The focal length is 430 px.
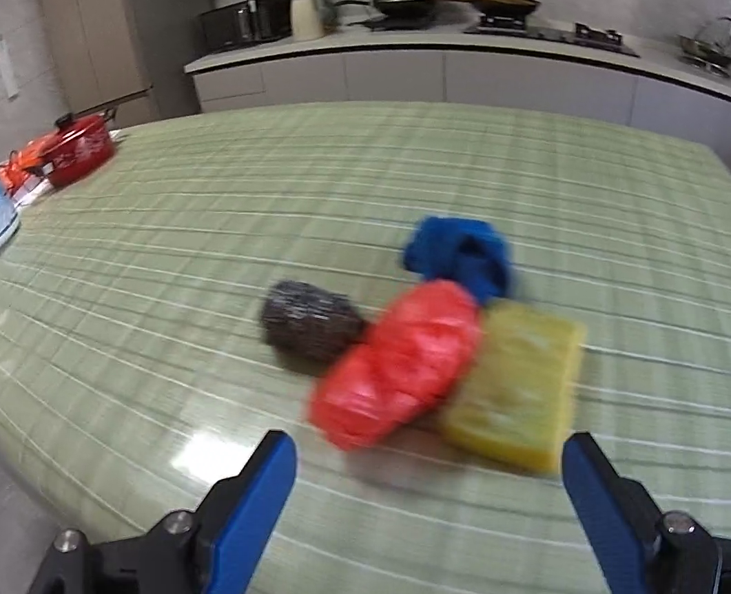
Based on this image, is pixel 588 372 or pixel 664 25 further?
pixel 664 25

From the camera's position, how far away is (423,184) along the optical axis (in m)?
0.409

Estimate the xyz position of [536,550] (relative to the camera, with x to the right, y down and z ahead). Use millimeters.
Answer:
(77, 119, 159)

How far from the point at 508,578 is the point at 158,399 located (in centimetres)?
23.7

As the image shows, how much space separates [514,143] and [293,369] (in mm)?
379

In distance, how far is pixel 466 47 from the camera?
1.404m

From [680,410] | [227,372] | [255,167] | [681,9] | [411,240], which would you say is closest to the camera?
[680,410]

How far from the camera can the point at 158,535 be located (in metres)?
0.069

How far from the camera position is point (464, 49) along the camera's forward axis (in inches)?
55.41

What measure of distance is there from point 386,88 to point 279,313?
164.2cm

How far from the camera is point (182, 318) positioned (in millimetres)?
313

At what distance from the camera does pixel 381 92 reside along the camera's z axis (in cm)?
164.4

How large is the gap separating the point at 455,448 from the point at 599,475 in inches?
5.25

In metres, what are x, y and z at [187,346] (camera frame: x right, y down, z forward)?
(-0.132, 0.034, 0.289)

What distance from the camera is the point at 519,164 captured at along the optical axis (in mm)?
425

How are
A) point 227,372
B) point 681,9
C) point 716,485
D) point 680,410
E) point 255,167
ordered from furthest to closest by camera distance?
point 681,9, point 255,167, point 227,372, point 680,410, point 716,485

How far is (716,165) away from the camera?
1.385 feet

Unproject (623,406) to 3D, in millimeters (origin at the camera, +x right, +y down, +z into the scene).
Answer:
(149, 63, 206)

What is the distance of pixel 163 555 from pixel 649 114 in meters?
1.834

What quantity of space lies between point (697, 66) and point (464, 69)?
3.578 ft

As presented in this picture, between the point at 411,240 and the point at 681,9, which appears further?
the point at 681,9

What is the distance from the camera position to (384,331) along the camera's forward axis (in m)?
0.201

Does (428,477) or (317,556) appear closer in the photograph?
(317,556)
